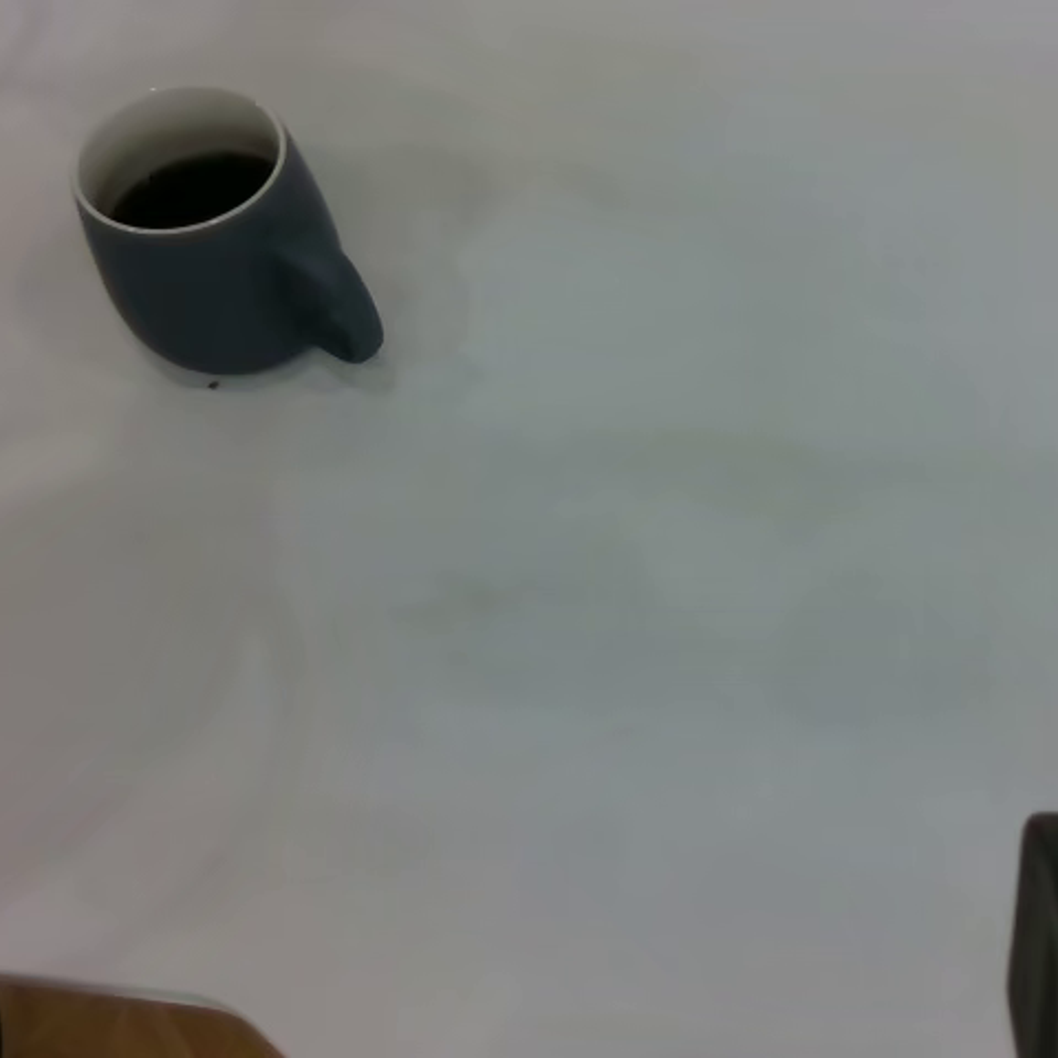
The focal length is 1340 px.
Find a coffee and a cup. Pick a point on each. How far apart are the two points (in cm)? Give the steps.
Coffee: pixel (186, 192), depth ≈ 56.7 cm
Cup: pixel (225, 265), depth ≈ 52.7 cm
Offset in the image plane ≈ 4.8 cm
Depth offset = 56.7 - 52.7 = 4.0 cm
Straight-line distance = √(offset in the image plane² + depth offset²) = √(4.8² + 4.0²) = 6.2 cm
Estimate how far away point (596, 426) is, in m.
0.57
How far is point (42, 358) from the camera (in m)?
0.58
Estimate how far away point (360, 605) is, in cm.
52.4
